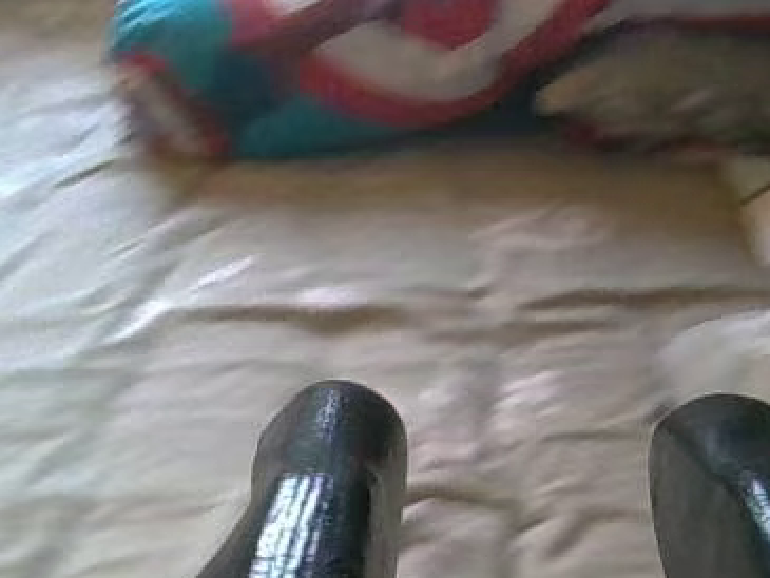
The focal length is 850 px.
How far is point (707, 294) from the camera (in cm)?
76.7
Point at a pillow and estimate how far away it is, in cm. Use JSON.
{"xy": [652, 87], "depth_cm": 87.8}
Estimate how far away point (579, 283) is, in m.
0.775
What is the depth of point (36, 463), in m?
0.576
